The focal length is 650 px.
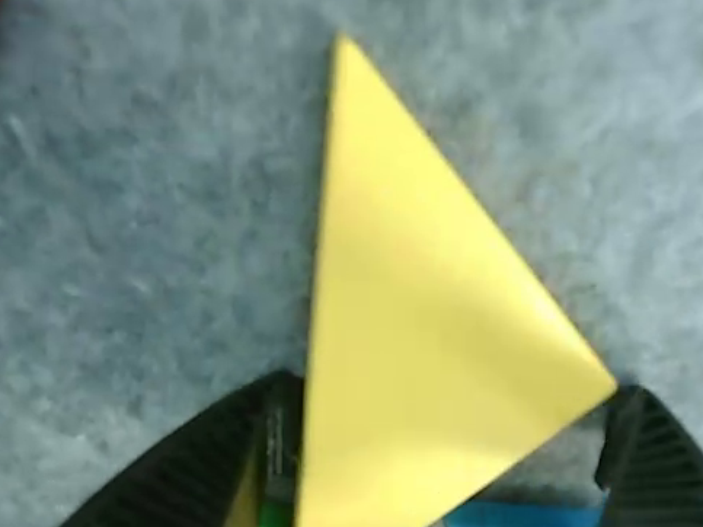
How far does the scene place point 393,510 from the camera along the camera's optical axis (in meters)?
0.11

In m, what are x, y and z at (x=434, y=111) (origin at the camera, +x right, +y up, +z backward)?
(0.012, 0.022, -0.095)

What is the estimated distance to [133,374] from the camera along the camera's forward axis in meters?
0.12

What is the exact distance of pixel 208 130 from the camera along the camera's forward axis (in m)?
0.10

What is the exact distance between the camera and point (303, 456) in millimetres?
107

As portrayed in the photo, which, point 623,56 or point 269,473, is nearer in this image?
point 623,56

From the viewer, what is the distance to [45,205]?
0.335ft

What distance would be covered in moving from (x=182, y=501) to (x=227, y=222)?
0.04 m

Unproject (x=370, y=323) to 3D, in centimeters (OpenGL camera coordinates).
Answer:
(0.3, -0.9, -10.0)

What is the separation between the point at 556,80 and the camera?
0.307 ft

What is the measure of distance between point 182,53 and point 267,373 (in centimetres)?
5.5

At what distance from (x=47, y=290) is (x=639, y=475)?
0.10m

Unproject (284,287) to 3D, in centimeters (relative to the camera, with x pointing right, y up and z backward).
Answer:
(-1.1, -0.4, -10.8)

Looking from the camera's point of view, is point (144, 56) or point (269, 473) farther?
point (269, 473)

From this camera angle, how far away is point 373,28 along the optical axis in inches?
3.56

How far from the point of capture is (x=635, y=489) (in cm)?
9.1

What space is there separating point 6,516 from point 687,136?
0.460 ft

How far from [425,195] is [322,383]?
0.03 metres

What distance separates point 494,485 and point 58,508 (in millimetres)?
85

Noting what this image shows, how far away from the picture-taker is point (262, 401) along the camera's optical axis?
107mm

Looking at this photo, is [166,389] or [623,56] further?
[166,389]
